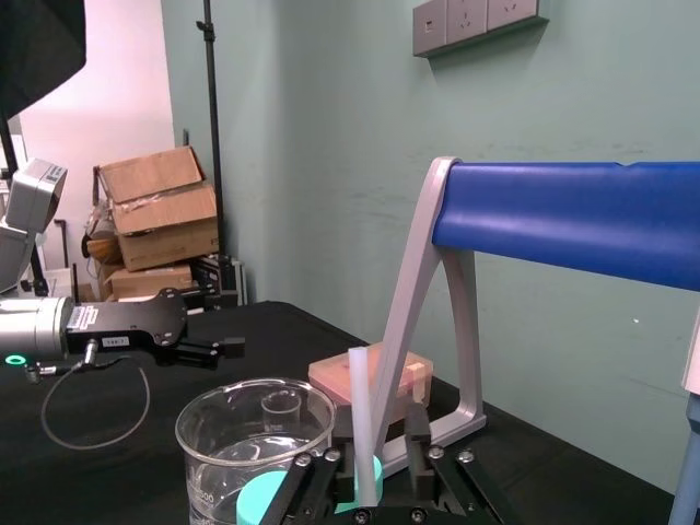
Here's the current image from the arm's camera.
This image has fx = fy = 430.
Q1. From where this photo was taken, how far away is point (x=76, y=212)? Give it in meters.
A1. 2.232 m

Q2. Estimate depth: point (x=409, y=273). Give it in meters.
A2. 0.356 m

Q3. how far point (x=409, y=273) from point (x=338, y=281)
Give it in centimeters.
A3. 88.5 cm

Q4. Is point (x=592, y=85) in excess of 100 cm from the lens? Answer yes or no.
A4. no

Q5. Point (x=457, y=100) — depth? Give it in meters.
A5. 0.802 m

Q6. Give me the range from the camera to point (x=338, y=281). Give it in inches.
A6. 48.6 in

